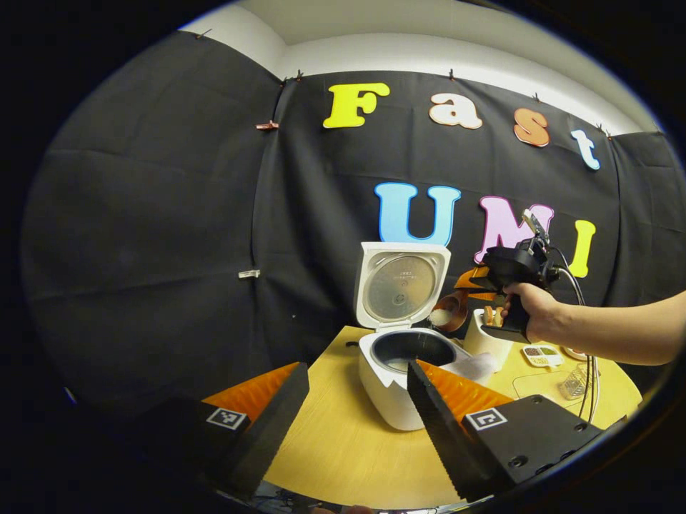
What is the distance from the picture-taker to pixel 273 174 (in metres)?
0.910

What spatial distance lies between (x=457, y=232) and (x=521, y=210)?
0.322 metres

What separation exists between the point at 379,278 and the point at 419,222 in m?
0.426

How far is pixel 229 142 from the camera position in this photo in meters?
0.705

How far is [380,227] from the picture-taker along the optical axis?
87.1 cm

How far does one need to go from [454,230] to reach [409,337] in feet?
1.653

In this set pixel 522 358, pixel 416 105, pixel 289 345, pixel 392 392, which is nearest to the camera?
pixel 392 392

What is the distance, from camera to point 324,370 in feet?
1.942

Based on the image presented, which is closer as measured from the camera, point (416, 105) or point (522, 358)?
point (522, 358)

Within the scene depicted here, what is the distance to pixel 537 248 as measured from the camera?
0.308 metres

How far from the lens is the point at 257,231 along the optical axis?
914mm

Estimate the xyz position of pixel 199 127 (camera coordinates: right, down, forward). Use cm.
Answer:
(-50.7, -51.2, 55.3)

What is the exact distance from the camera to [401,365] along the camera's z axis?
1.764ft

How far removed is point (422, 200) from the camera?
2.684ft

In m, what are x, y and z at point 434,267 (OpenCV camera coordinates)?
(0.229, 0.029, 0.542)

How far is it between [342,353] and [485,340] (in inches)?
18.09

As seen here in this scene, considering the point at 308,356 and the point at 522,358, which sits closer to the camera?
the point at 522,358

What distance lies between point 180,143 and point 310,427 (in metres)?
0.958

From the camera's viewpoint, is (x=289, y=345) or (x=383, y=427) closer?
(x=383, y=427)

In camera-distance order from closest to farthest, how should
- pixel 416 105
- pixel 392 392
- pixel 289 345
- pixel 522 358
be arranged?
pixel 392 392
pixel 522 358
pixel 416 105
pixel 289 345

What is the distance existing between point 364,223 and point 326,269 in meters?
0.258

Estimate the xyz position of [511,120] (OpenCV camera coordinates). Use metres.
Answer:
(0.755, -0.726, 0.644)

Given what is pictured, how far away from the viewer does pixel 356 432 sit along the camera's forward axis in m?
0.341
